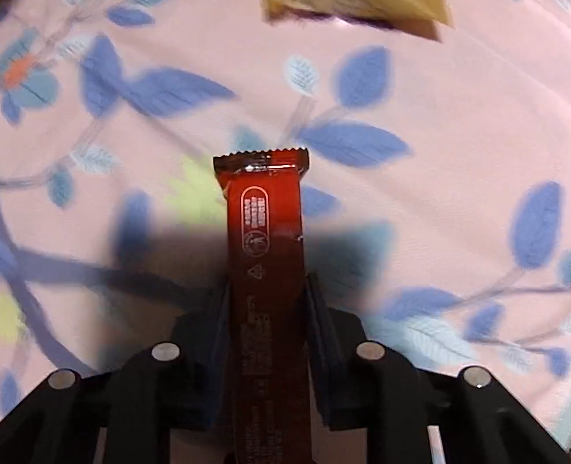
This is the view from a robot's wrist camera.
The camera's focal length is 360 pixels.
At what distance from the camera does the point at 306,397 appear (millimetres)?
100 millimetres.
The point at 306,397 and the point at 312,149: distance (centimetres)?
9.6 centimetres.
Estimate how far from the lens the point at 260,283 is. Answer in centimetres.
10.7 centimetres.
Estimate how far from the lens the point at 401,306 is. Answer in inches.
5.2 inches.
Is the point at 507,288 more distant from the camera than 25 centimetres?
No.
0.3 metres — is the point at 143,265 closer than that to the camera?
Yes.
